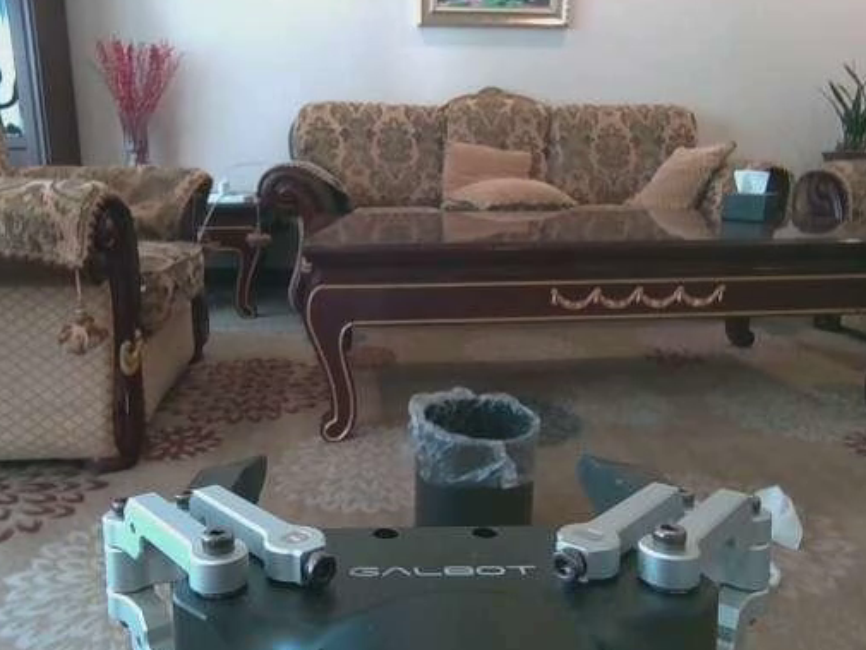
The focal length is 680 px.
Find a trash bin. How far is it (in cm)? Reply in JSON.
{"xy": [475, 443], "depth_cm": 111.5}
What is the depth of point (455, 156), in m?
3.358
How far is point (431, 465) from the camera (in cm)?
116.4
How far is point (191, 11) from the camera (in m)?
3.480
